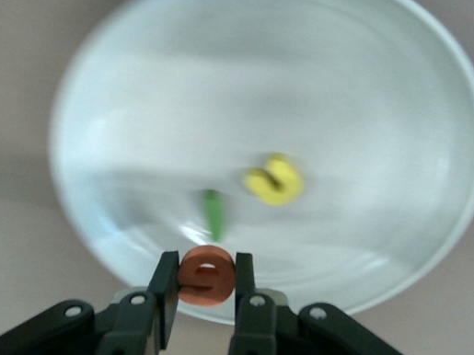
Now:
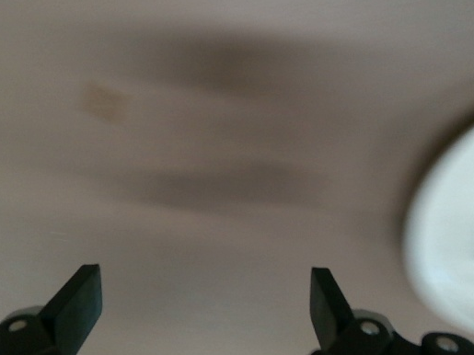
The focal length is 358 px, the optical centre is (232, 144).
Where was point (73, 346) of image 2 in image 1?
on the gripper
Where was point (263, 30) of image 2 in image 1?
out of view
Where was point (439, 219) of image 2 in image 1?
[127, 187]
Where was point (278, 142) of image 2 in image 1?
out of view
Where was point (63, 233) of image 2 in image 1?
out of view
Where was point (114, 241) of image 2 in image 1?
out of view
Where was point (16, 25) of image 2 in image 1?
out of view
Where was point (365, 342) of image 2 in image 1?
on the gripper
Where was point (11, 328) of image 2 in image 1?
on the gripper
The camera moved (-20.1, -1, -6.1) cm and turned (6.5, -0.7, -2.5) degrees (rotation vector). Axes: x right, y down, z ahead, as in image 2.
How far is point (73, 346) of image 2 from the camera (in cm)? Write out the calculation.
Same point in image 1: it moves with the camera, so can't triangulate
Depth by eye ≈ 12.3 cm
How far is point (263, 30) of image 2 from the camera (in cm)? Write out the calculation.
Same point in image 1: out of view, so can't triangulate
Depth by eye ≈ 22.3 cm
